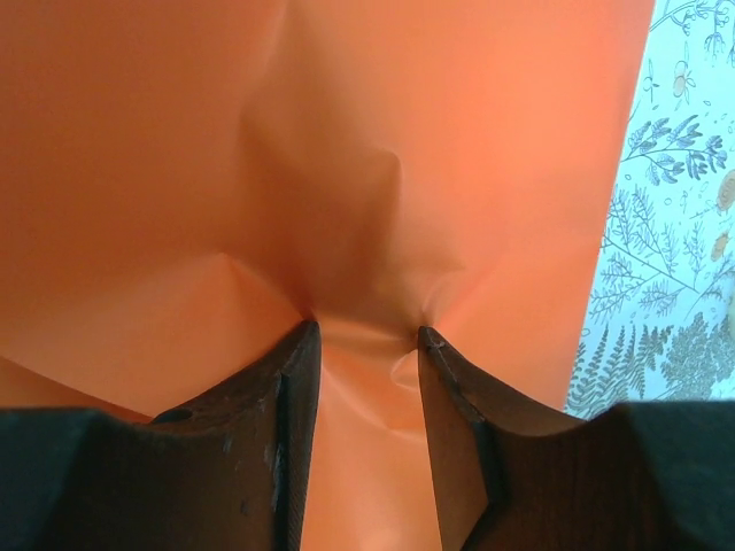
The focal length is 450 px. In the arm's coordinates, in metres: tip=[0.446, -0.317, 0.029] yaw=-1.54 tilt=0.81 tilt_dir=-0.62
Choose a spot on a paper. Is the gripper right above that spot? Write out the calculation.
Paper: at (227, 171)
Going straight down, the gripper lands at: (358, 327)
Gap right in the picture ≈ -0.039 m
Gap up in the picture ≈ 0.052 m
Picture right, in the arm's axes = (cos(yaw), sin(yaw)) = (cos(-1.54), sin(-1.54)) = (0.031, -1.000)
Picture up, in the arm's axes = (-sin(yaw), cos(yaw)) = (1.000, 0.031)
Move = gap right · picture right + gap up · picture up = -0.039 · (0.031, -1.000) + 0.052 · (1.000, 0.031) = (0.051, 0.041) m
Target = tip + move = (0.446, -0.317) + (0.051, 0.041) = (0.497, -0.276) m
Length of the move = √(0.051² + 0.041²) = 0.065 m
Lined up (within 0.02 m)? 0.065 ≥ 0.02, so no
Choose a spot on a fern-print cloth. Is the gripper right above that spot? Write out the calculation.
Fern-print cloth: at (655, 343)
Going straight down, the gripper lands at: (358, 327)
Gap right in the picture ≈ 0.231 m
Gap up in the picture ≈ -0.061 m
Picture right, in the arm's axes = (cos(yaw), sin(yaw)) = (cos(-1.54), sin(-1.54)) = (0.031, -1.000)
Picture up, in the arm's axes = (-sin(yaw), cos(yaw)) = (1.000, 0.031)
Move = gap right · picture right + gap up · picture up = 0.231 · (0.031, -1.000) + (-0.061) · (1.000, 0.031) = (-0.054, -0.233) m
Target = tip + move = (0.446, -0.317) + (-0.054, -0.233) = (0.392, -0.550) m
Length of the move = √((-0.054)² + (-0.233)²) = 0.239 m
Lined up (within 0.02 m)? 0.239 ≥ 0.02, so no
